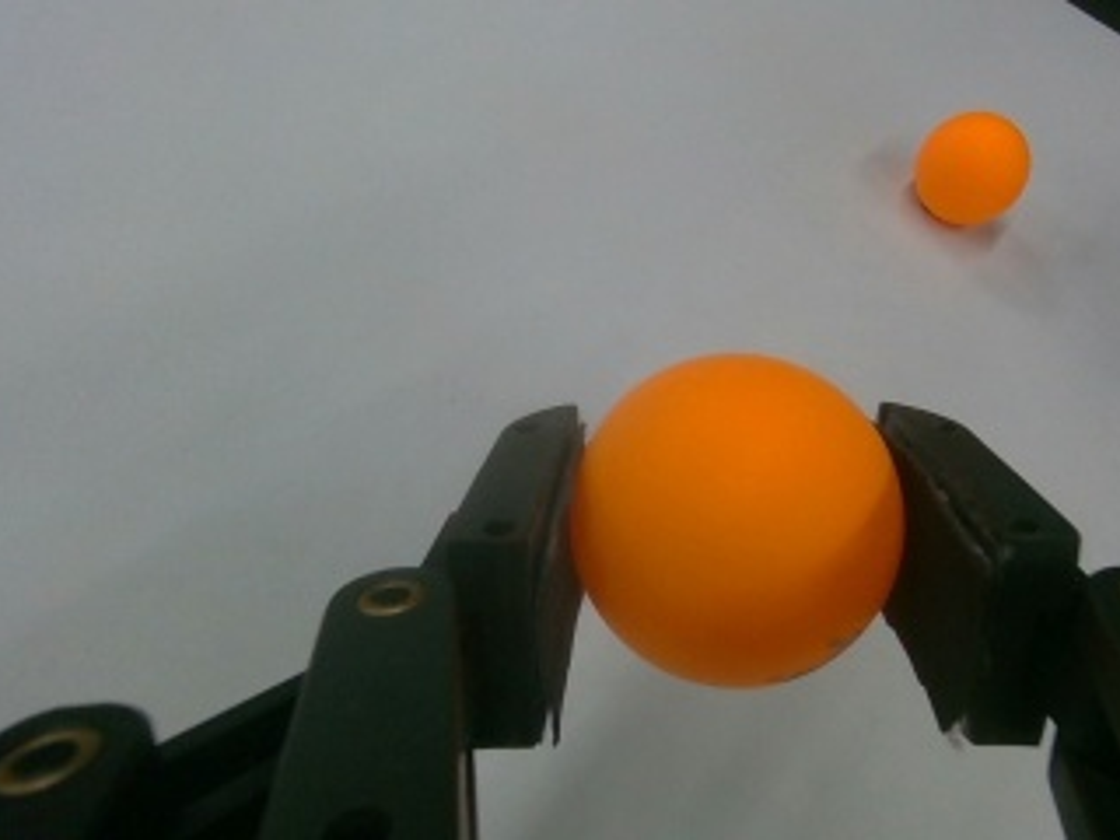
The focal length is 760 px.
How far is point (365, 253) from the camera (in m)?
0.216
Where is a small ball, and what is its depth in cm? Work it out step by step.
Position in the image: (971, 169)
Edges: (914, 159), (1027, 182)
Span in the image = √((1027 − 914)² + (182 − 159)²) = 115 px
Actual span ≈ 4.0 cm
Depth = focal length × actual span ÷ span in the image = 760 × 4.0 ÷ 115 = 26.4 cm
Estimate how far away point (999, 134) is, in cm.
26.3
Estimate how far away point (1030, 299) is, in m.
0.279
